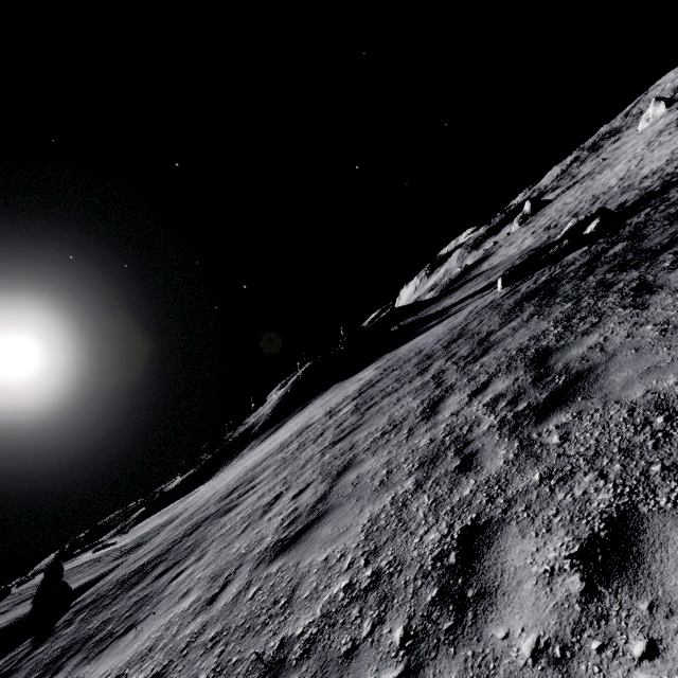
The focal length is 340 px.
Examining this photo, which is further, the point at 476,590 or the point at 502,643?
the point at 476,590

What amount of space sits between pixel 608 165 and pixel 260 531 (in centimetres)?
9715

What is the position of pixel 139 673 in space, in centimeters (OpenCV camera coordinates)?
(-253, 423, 429)

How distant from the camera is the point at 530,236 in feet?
198

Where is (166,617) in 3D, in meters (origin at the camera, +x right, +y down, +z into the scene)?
(-2.78, 4.49, 5.47)

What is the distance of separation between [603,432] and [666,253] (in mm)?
6156

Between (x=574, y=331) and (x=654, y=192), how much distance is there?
773 inches

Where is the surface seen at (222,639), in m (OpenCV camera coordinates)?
(-1.31, 3.40, 3.83)

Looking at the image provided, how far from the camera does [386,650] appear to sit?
2.44 meters

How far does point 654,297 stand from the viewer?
5.24 meters

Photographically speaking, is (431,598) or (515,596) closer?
(515,596)

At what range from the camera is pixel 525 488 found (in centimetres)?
309

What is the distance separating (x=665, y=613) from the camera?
66.2 inches

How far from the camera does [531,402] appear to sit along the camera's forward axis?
179 inches

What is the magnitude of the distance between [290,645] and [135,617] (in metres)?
5.48

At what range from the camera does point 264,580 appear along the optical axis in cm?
452

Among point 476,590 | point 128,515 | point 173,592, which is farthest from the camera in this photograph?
point 128,515

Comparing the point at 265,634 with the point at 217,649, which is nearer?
the point at 265,634

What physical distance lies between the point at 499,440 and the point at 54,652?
32.4 ft

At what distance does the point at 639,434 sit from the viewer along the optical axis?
285 centimetres

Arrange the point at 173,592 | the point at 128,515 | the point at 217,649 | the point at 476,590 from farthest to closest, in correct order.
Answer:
the point at 128,515 > the point at 173,592 > the point at 217,649 > the point at 476,590

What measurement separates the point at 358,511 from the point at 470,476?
5.62 ft

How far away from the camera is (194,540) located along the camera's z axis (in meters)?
9.05
